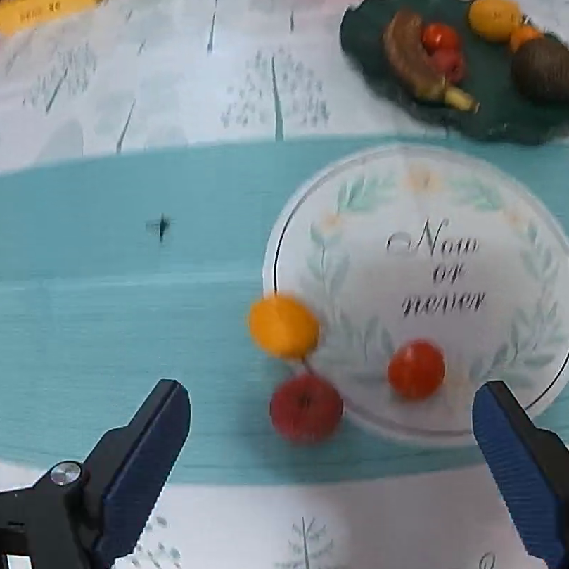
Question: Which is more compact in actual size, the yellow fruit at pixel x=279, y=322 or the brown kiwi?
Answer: yellow fruit

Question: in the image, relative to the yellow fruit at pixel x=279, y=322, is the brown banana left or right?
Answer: right

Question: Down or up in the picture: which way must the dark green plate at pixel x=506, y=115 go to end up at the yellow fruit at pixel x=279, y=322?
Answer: down

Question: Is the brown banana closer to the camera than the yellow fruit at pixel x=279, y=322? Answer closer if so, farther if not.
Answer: farther

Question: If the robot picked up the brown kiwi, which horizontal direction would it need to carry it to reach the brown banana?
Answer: left

